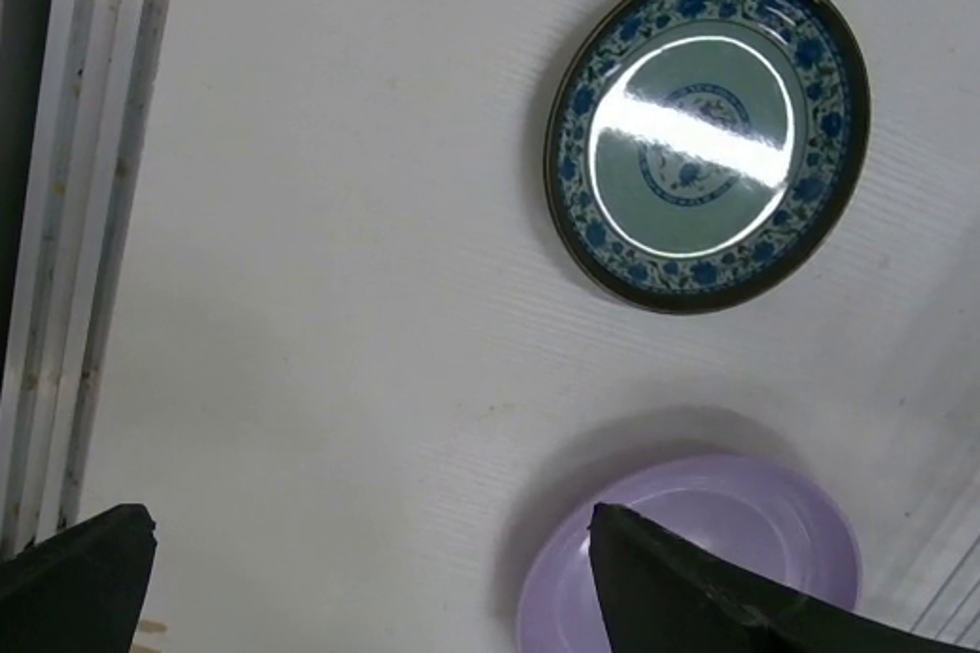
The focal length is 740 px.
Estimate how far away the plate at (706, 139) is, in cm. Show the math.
True size ≈ 14.7 cm
Edges: (547, 142), (865, 142)
Size in the image = 865 − 547 = 318 px
Depth = focal length × true size ÷ size in the image = 740 × 14.7 ÷ 318 = 34.2 cm
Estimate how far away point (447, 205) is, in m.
0.353
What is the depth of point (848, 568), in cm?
41.6
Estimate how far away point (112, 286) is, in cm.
36.1
